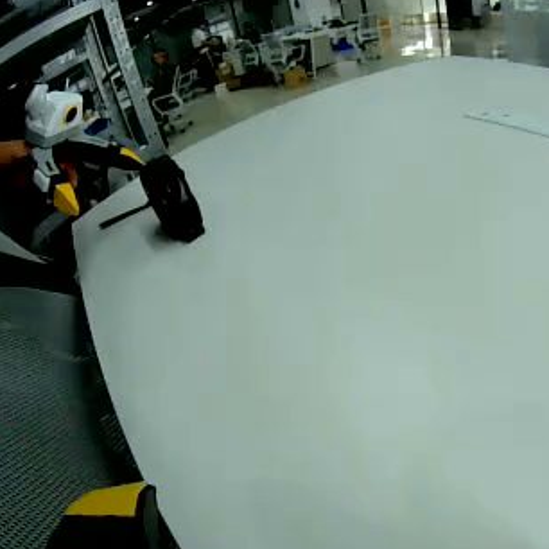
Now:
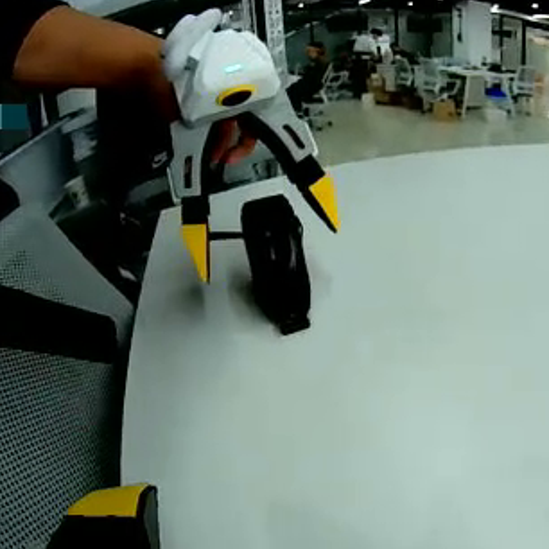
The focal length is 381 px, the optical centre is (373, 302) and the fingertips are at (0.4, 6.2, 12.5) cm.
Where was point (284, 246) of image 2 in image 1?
[175, 185]
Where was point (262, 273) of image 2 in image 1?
[165, 210]
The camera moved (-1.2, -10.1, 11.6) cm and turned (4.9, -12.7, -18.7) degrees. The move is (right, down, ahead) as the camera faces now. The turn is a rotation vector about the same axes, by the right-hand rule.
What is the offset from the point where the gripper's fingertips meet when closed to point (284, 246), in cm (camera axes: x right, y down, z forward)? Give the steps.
In image 1: (175, 185)
Lens distortion: too large to triangulate
Depth by eye ≈ 29.6 cm
Right of the camera ≈ -7.1 cm
Down from the camera ≈ -4.5 cm
From the fingertips = (right, down, depth) − fingertips = (-7.1, -4.5, 29.6) − (0.4, 6.2, 12.5) = (-7.5, -10.7, 17.1) cm
If I closed now, would that point be between the fingertips? no
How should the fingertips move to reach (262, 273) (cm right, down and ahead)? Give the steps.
In image 1: (165, 210)
Lens distortion: too large to triangulate
Depth by eye ≈ 29.8 cm
Right of the camera ≈ -8.9 cm
Down from the camera ≈ -2.4 cm
From the fingertips = (right, down, depth) − fingertips = (-8.9, -2.4, 29.8) − (0.4, 6.2, 12.5) = (-9.3, -8.6, 17.3) cm
If I closed now, would that point be between the fingertips? no
